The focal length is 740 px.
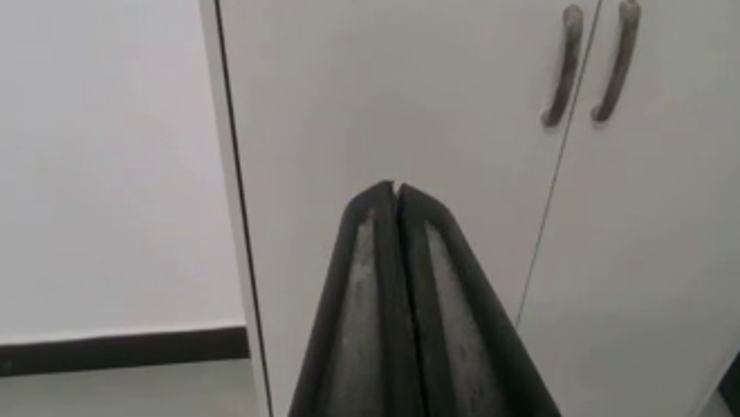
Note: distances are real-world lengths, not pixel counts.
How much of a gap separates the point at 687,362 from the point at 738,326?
0.239 ft

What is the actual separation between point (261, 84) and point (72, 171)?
1.612 ft

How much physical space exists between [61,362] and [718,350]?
0.916m

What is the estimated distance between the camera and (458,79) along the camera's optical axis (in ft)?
1.734

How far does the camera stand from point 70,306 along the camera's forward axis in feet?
3.441

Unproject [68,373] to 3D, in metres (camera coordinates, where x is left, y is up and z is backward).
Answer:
(0.482, -0.262, -1.137)

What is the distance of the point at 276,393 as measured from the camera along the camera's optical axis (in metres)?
0.737

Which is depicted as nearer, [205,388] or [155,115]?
[155,115]

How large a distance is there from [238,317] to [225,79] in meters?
0.690

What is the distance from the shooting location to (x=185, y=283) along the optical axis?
1.052 m

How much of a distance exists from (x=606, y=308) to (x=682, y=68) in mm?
279

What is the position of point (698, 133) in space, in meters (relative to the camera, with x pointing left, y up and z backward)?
(-0.260, 0.059, -0.601)

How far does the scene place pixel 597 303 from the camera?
739mm

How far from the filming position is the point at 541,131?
0.577 meters

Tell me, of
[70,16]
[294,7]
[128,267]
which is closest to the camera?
[294,7]

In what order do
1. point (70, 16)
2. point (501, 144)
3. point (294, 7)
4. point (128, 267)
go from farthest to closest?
point (128, 267) → point (70, 16) → point (501, 144) → point (294, 7)

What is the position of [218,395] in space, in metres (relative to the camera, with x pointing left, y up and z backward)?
(0.238, -0.291, -1.124)

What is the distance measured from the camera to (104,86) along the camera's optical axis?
2.690 feet

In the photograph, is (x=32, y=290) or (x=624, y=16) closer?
(x=624, y=16)

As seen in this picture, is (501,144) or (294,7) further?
(501,144)

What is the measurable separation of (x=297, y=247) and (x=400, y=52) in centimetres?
19.3

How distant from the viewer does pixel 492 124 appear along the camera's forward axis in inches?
22.13

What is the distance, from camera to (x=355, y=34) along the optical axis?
488mm
